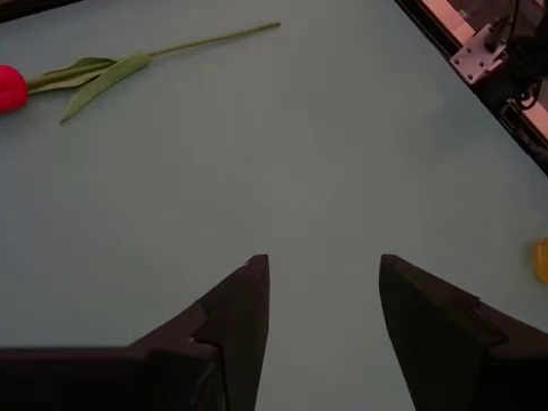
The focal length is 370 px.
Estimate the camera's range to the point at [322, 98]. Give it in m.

0.432 m.

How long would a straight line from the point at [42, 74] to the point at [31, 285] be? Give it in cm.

17.1 cm.

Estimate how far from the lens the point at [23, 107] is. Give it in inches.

12.0 in.

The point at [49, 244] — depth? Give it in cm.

27.5 cm.

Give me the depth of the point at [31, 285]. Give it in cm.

26.2 cm.

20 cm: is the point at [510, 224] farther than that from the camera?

Yes.

